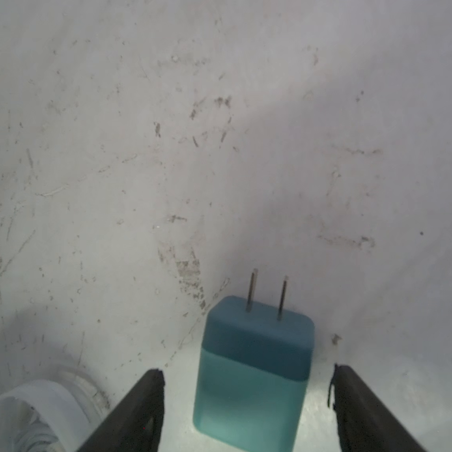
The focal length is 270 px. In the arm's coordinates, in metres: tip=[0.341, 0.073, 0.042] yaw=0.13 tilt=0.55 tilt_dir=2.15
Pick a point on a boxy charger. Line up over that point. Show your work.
Boxy charger: at (253, 385)
Spot straight below the gripper: (248, 380)
Error right in the image ≈ 0.002 m
Error up in the image ≈ -0.001 m
Image right, in the arm's axes = (cos(yaw), sin(yaw)) = (cos(0.13), sin(0.13)) = (0.992, 0.130)
Image up, in the arm's axes = (-sin(yaw), cos(yaw)) = (-0.130, 0.992)
Move = error right * image right + error up * image up = 0.002 * (0.992, 0.130) + (-0.001) * (-0.130, 0.992) = (0.002, -0.001) m
New position = tip + move = (0.341, 0.073) + (0.002, -0.001) = (0.343, 0.072) m
Distance to move = sqrt(0.002^2 + (-0.001)^2) = 0.002 m
Lined up before moving (within 0.02 m)? 0.002 < 0.02, so yes
